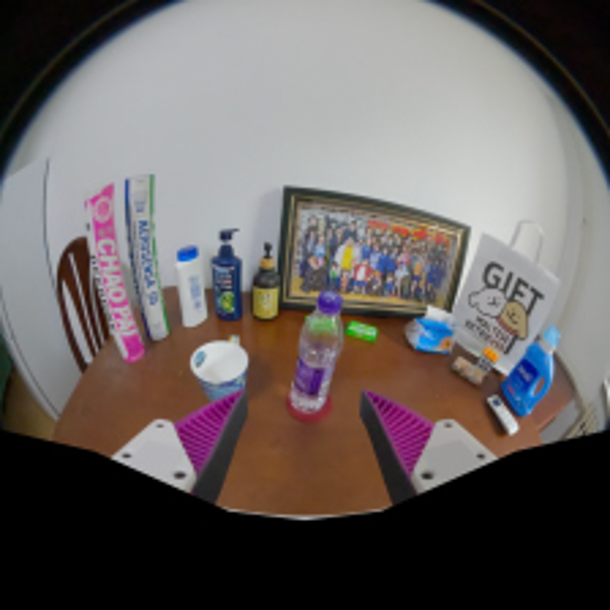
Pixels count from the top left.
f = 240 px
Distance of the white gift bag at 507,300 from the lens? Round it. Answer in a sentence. I'd estimate 48 centimetres.
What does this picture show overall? A gripper with two purple-lined jaws faces a brown wooden table holding bottles, a cup, a framed group photo, a gift bag and other household items against a white wall.
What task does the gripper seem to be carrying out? It seems to be reaching to grasp the clear plastic bottle, or to have just set it down, on the round red disc.
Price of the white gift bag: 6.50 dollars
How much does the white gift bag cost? The white gift bag costs 6.50 dollars.
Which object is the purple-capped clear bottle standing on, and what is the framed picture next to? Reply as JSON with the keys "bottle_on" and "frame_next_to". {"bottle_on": "a round red coaster-like disc", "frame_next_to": "a dark pump bottle with a yellow label"}
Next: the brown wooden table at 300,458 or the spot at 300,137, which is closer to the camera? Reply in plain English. The brown wooden table at 300,458, by the look of it.
